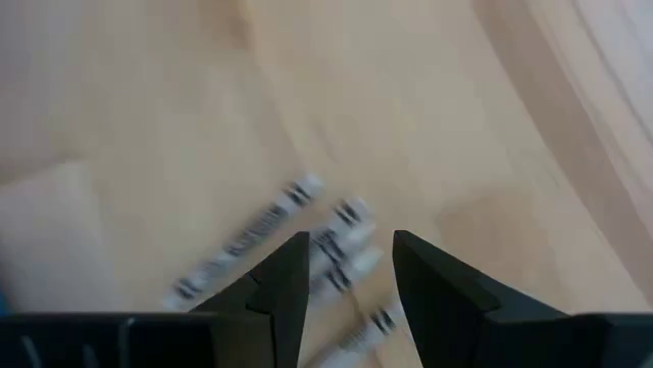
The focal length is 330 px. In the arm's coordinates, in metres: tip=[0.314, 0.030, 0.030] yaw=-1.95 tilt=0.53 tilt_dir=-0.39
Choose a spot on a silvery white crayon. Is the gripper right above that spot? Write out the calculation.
Silvery white crayon: at (302, 189)
Spot straight below the gripper: (349, 242)
Error right in the image ≈ -0.021 m
Error up in the image ≈ 0.024 m
Image right, in the arm's axes = (cos(yaw), sin(yaw)) = (cos(-1.95), sin(-1.95)) = (-0.370, -0.929)
Image up, in the arm's axes = (-sin(yaw), cos(yaw)) = (0.929, -0.370)
Move = error right * image right + error up * image up = -0.021 * (-0.370, -0.929) + 0.024 * (0.929, -0.370) = (0.030, 0.011) m
Target = tip + move = (0.314, 0.030) + (0.030, 0.011) = (0.344, 0.041) m
Length of the move = sqrt(0.030^2 + 0.011^2) = 0.032 m
Lined up (within 0.02 m)? 0.032 >= 0.02, so no
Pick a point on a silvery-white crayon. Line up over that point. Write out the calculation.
Silvery-white crayon: at (345, 274)
Spot straight below the gripper: (349, 242)
Error right in the image ≈ -0.002 m
Error up in the image ≈ -0.014 m
Image right, in the arm's axes = (cos(yaw), sin(yaw)) = (cos(-1.95), sin(-1.95)) = (-0.370, -0.929)
Image up, in the arm's axes = (-sin(yaw), cos(yaw)) = (0.929, -0.370)
Move = error right * image right + error up * image up = -0.002 * (-0.370, -0.929) + (-0.014) * (0.929, -0.370) = (-0.012, 0.007) m
Target = tip + move = (0.314, 0.030) + (-0.012, 0.007) = (0.302, 0.037) m
Length of the move = sqrt((-0.012)^2 + 0.007^2) = 0.014 m
Lined up already (within 0.02 m)? 0.014 < 0.02, so yes
